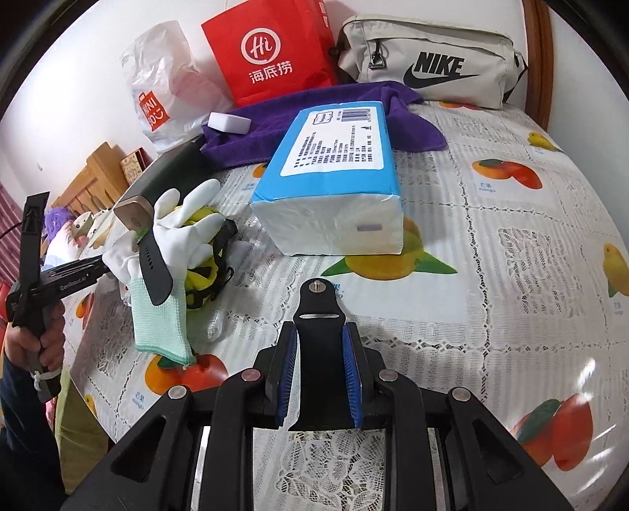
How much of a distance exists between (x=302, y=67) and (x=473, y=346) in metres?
0.499

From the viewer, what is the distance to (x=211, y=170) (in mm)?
295

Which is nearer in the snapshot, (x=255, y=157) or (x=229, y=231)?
(x=229, y=231)

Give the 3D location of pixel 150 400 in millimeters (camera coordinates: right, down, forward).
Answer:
(-128, 101, 129)

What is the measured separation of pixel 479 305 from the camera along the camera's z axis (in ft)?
0.403

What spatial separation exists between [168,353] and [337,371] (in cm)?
11.7

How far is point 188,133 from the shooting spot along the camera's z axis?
1.439 feet

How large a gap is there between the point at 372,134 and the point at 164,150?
23.56 inches

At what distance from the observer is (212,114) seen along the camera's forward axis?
0.352 m

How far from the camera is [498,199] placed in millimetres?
164

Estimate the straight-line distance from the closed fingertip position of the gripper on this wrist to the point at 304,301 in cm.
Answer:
2.0

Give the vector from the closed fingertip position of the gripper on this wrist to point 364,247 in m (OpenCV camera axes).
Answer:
(0.028, -0.050, 0.026)

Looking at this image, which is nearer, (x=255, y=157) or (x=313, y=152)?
(x=313, y=152)

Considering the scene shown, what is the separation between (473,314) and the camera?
12.1 centimetres

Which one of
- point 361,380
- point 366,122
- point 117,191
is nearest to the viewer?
point 361,380

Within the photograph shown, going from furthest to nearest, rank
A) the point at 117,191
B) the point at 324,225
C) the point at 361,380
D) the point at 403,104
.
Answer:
the point at 117,191, the point at 403,104, the point at 324,225, the point at 361,380

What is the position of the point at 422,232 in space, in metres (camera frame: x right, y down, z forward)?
(0.075, -0.026, 0.165)

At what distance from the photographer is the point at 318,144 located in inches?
6.18

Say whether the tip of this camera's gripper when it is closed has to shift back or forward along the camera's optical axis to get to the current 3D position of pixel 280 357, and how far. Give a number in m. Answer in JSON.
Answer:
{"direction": "back", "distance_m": 0.045}

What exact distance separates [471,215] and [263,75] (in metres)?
0.466

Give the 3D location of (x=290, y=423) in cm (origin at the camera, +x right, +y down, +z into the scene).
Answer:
(-1.6, 8.5, 11.1)

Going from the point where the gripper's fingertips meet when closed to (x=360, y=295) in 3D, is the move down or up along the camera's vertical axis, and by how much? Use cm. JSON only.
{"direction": "up", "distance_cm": 1.9}

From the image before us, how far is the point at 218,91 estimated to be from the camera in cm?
41.3

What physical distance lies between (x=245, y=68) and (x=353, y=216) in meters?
0.473

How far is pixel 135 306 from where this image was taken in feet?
0.461

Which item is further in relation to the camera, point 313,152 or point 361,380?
point 313,152

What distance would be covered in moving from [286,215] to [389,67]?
1.248 ft
